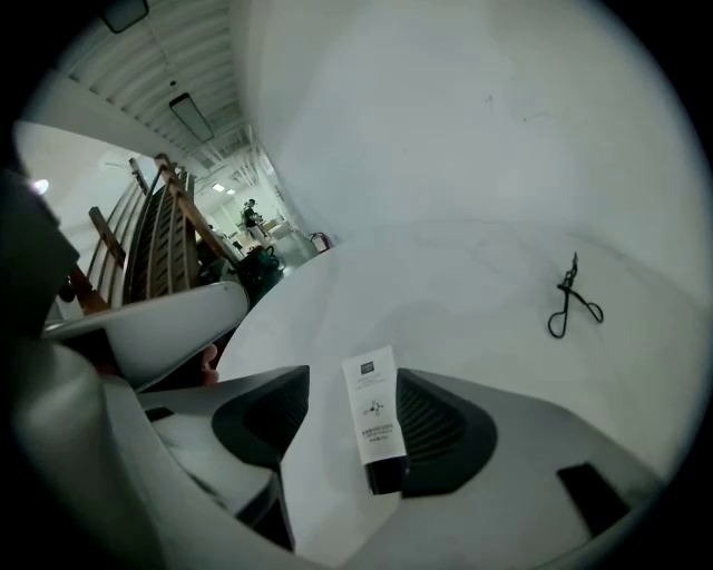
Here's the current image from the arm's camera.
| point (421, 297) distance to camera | 194mm |
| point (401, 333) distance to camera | 170mm |
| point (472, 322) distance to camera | 145mm |
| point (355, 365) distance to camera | 161mm |
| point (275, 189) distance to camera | 2325mm |
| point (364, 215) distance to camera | 728mm |
